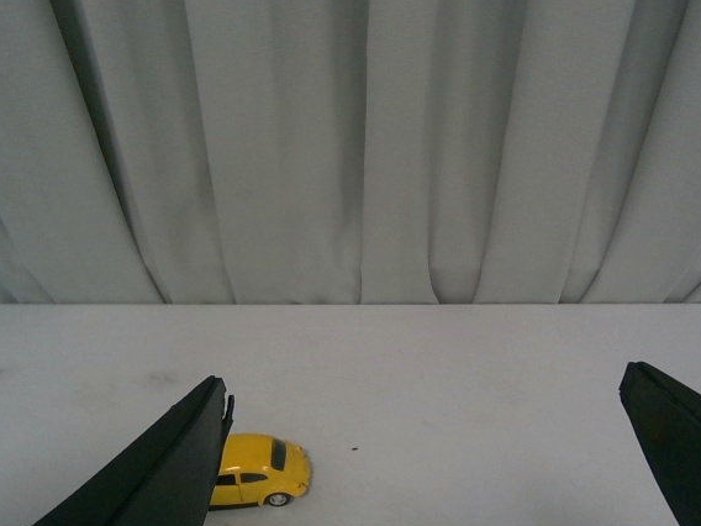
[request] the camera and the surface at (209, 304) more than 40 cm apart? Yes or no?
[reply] yes
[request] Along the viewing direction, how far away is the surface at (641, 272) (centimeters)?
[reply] Close to 51.5 cm.
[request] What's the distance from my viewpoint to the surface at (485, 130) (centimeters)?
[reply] 43.5 cm, roughly.
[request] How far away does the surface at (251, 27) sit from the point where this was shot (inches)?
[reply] It's roughly 14.8 in from the lens.
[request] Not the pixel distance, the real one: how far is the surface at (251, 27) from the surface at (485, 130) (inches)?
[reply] Straight line: 8.4 in.
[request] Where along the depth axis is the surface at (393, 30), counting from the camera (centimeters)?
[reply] The surface at (393, 30) sits about 37.1 cm away.
